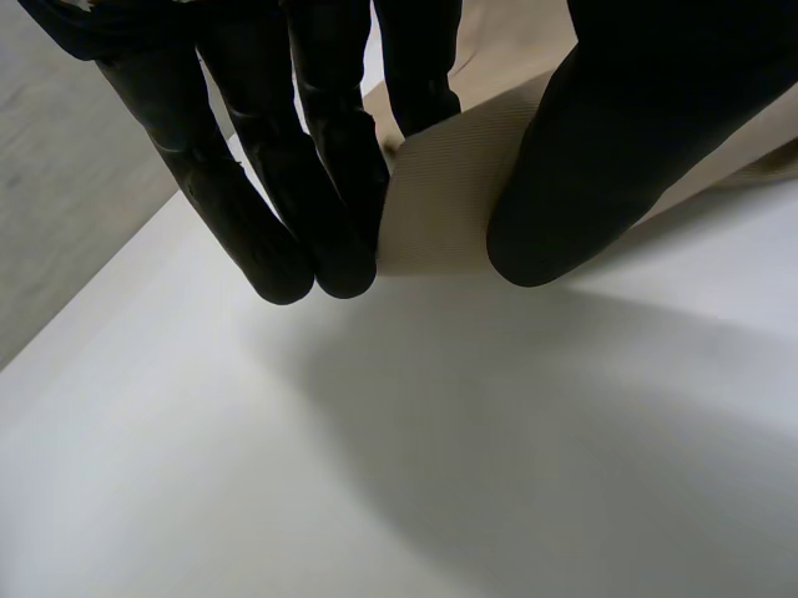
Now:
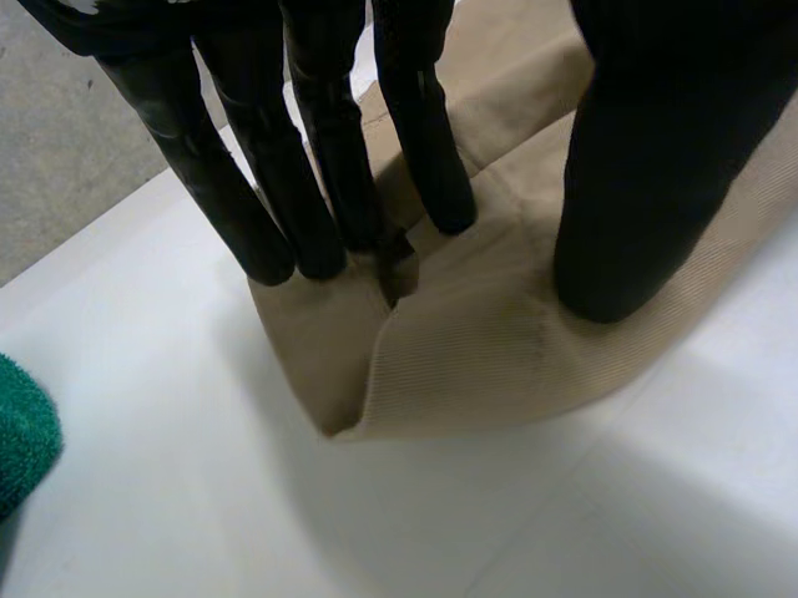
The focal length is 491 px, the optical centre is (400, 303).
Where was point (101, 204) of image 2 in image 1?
[43, 313]
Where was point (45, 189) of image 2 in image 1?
out of view
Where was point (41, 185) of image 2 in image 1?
out of view
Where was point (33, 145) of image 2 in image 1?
out of view
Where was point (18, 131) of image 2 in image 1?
out of view
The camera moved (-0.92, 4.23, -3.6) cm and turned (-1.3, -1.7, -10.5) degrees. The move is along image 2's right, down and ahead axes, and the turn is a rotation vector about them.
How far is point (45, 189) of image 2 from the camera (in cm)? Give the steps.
In image 1: out of view, so can't triangulate
Depth by eye ≈ 47.7 cm
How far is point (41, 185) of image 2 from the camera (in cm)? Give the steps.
In image 1: out of view, so can't triangulate
Depth by eye ≈ 47.4 cm
